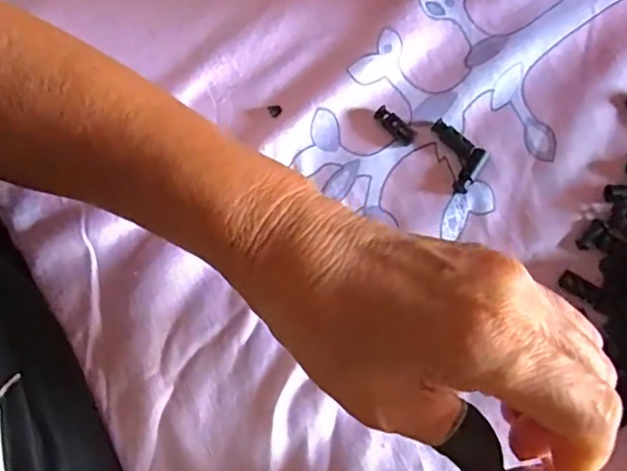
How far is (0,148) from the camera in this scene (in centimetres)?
25.9

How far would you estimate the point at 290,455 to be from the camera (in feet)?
0.931

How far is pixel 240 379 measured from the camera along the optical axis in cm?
29.3

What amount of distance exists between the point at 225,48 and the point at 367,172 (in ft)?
0.340

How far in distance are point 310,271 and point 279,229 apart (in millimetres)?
20

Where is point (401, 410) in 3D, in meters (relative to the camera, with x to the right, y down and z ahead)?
(0.031, 0.061, 0.210)

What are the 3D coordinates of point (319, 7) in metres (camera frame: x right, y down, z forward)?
(0.003, -0.127, 0.333)

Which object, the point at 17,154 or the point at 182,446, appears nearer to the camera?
the point at 17,154

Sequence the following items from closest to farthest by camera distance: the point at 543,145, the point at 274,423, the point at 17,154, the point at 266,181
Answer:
1. the point at 266,181
2. the point at 17,154
3. the point at 274,423
4. the point at 543,145

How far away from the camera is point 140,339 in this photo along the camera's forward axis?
0.969 feet

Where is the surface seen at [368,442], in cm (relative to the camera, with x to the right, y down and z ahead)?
(2.6, 9.9, 28.5)

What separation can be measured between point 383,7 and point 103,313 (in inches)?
8.71

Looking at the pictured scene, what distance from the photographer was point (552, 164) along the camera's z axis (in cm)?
31.5

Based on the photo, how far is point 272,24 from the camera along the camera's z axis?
33.2 cm

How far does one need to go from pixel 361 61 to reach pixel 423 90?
37mm

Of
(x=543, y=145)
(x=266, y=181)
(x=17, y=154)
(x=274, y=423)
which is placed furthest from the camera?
(x=543, y=145)

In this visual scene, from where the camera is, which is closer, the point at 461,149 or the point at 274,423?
the point at 274,423

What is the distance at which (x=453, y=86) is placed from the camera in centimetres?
32.4

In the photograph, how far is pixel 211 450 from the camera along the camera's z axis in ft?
0.940

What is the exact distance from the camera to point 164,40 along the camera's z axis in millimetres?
329

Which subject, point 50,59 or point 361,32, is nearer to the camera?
point 50,59

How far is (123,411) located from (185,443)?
0.034m
